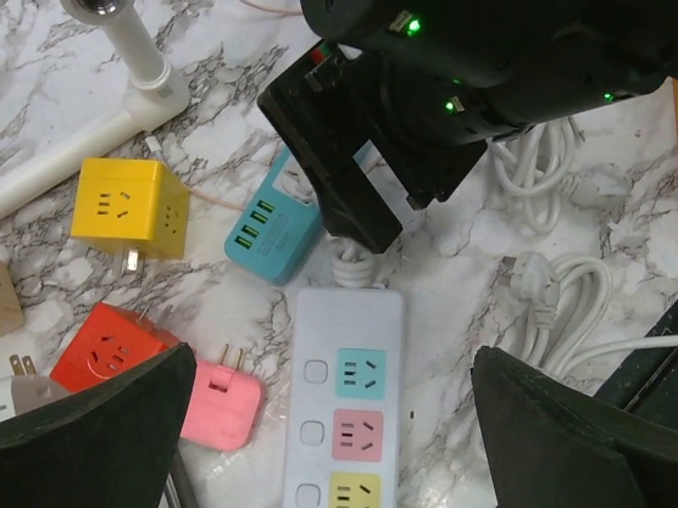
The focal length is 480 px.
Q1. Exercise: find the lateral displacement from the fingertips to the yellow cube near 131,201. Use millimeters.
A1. left 149 millimeters

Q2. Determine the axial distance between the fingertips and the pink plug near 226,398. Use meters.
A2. around 0.085 meters

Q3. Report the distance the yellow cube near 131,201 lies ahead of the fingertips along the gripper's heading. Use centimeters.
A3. around 18.1 centimeters

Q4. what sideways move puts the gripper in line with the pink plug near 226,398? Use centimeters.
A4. left 8.8 centimeters

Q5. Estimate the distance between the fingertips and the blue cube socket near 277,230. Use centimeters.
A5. around 21.8 centimeters

